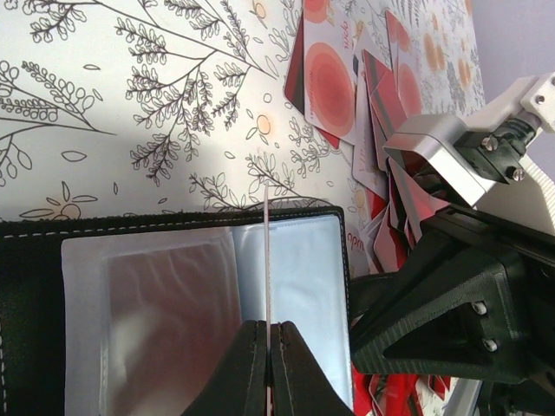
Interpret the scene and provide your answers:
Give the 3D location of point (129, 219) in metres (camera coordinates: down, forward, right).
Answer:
(0.003, 0.107, -0.043)

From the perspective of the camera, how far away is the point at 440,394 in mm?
302

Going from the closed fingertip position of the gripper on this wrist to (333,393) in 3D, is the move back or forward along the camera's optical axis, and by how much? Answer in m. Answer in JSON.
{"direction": "back", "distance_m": 0.036}

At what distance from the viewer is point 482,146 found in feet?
0.493

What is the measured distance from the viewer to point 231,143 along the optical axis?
14.9 cm

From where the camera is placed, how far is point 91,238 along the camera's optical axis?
9.5 centimetres

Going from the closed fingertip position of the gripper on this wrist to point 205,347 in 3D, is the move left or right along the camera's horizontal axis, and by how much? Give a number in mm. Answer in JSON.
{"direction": "left", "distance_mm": 21}

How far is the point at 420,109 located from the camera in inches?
13.42

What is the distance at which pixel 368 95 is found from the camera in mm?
256

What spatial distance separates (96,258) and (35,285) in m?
0.015

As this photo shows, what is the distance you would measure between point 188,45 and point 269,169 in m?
0.060

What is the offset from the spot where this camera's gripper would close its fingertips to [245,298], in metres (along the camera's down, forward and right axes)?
(-0.003, 0.036, -0.009)

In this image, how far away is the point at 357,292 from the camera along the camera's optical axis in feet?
0.689

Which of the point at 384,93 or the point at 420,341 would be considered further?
the point at 384,93

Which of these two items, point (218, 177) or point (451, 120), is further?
point (451, 120)

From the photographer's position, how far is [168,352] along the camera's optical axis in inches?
4.16

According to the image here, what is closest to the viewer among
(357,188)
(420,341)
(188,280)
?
(188,280)

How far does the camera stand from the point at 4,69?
8.9cm

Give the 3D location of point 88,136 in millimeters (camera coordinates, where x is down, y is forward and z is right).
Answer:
(-20, 104, -54)

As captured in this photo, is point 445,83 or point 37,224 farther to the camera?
point 445,83

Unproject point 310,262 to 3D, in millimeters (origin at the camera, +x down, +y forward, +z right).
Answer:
(23, 162, 14)

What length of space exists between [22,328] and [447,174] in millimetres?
163

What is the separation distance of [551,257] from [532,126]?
0.186ft

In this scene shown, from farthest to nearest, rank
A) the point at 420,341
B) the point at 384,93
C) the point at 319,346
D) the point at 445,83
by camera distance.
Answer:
the point at 445,83 > the point at 384,93 > the point at 420,341 > the point at 319,346

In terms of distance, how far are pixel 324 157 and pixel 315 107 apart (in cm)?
2.7

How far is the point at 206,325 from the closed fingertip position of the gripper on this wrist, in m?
0.030

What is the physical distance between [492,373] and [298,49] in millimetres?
184
